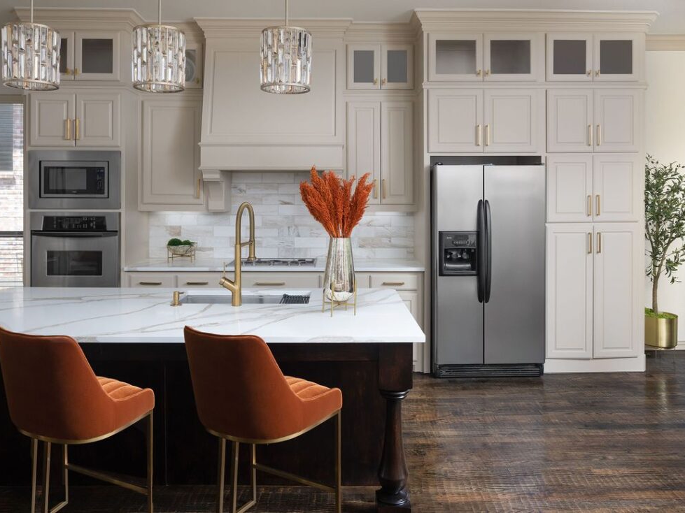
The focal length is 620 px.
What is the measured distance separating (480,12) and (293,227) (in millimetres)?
2254

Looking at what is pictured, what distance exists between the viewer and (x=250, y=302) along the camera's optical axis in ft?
10.3

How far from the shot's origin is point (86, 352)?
2342 millimetres

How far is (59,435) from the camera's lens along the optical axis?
6.52 feet

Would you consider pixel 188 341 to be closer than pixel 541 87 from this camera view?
Yes

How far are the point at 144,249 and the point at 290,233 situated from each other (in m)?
1.23

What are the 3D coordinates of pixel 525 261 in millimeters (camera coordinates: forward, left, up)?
(4628, -1360, -39)

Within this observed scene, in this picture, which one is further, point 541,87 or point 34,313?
point 541,87

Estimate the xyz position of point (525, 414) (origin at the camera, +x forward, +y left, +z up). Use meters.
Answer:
(3.81, -1.11, -0.96)

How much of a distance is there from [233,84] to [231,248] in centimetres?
138

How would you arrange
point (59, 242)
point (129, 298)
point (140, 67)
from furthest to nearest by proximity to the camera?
point (59, 242), point (129, 298), point (140, 67)

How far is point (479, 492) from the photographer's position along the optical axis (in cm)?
273

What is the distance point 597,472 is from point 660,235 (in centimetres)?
282

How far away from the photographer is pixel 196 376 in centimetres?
206

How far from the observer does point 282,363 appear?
2.65 metres

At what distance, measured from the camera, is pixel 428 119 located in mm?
4742

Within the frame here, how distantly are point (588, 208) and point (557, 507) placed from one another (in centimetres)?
275

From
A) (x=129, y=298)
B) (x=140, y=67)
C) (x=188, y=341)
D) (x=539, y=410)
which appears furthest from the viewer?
(x=539, y=410)

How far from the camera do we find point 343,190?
2.63 m

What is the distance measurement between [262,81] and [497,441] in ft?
7.25

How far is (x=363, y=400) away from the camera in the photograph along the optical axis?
2682 millimetres

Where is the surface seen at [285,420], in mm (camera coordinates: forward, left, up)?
(2008, 182, -528)

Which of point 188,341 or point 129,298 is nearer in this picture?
point 188,341
